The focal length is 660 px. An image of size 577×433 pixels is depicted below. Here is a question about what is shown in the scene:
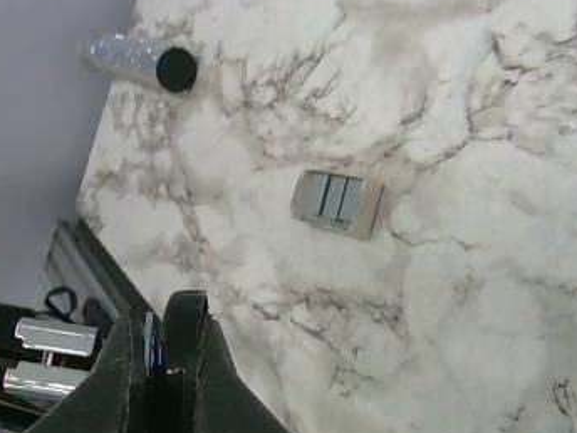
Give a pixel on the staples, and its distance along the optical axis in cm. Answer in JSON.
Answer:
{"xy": [339, 198], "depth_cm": 35.4}

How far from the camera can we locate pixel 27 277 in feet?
2.597

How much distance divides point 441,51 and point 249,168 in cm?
16.6

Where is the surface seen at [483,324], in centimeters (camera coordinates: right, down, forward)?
(7.9, 4.5, 28.1)

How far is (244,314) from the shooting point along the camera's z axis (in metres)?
0.424

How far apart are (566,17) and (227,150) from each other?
260 mm

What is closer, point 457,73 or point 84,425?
point 84,425

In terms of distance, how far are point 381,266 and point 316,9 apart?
7.34 inches

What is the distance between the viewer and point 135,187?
0.622m

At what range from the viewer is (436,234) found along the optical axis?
12.30 inches

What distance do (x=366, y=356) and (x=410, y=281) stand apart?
0.045 m

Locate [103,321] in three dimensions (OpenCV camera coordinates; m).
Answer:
(-0.177, 0.100, 0.609)

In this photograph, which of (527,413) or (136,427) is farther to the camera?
(527,413)

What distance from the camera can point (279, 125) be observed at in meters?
0.438

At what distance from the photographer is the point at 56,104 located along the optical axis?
75.0 cm

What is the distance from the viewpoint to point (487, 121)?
0.303 meters

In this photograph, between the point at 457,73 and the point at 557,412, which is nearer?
the point at 557,412

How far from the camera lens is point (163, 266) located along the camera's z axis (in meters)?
0.534
